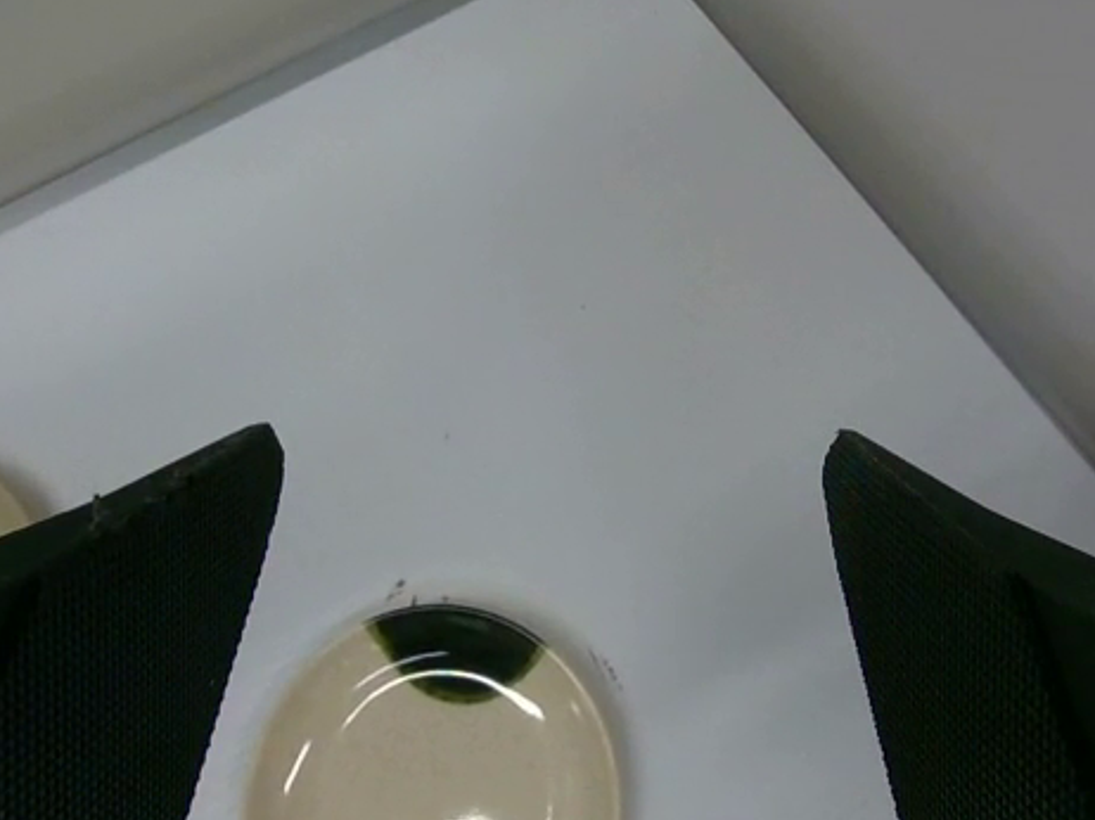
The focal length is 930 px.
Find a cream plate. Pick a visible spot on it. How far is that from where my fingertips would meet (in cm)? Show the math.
Where the fingertips would meet: pixel (548, 454), depth ~ 14.9 cm
Cream plate: pixel (434, 769), depth ~ 38.2 cm
Ahead = object depth - fingertip depth = 38.2 - 14.9 = 23.3 cm
Right of the fingertips ~ -5.6 cm
Down from the fingertips ~ 16.1 cm
Distance = sqrt(ahead**2 + right**2 + down**2) = sqrt(23.3**2 + (-5.6)**2 + 16.1**2) = 28.9 cm
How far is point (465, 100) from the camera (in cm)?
52.2
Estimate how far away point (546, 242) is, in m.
0.48
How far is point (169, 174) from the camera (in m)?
0.52
